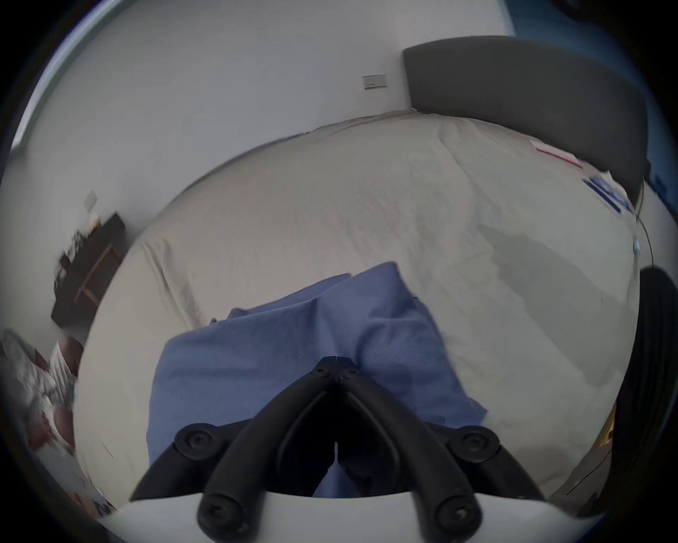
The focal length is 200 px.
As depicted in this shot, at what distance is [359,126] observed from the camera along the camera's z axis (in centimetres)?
78.6

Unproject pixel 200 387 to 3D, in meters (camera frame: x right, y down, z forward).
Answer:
(-0.111, 0.092, 0.118)

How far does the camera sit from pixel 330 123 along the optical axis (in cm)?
107.7

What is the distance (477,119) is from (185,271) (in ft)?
4.378

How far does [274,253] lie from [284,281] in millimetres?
58

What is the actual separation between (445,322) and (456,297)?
0.026 metres

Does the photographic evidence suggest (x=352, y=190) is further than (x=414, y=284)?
Yes

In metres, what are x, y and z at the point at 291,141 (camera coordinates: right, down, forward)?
(-0.255, -0.694, 0.905)

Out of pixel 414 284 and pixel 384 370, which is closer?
pixel 384 370

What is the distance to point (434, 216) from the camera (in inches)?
8.66

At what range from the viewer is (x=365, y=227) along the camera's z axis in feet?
0.774

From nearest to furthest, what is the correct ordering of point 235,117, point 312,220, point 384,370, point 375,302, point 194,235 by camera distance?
1. point 384,370
2. point 375,302
3. point 312,220
4. point 194,235
5. point 235,117

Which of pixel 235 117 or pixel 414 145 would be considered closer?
pixel 414 145

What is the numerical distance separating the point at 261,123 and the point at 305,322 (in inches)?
51.20

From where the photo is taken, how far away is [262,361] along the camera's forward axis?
128 mm

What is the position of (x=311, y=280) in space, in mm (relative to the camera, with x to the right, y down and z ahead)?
(-28, 8, 198)

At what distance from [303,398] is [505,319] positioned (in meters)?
0.155

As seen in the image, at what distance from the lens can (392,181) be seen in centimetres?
30.2

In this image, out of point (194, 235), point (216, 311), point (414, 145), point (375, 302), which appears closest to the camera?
point (375, 302)

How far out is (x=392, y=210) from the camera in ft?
0.808

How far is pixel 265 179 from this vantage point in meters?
0.494

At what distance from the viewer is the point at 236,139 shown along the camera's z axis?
0.934 metres
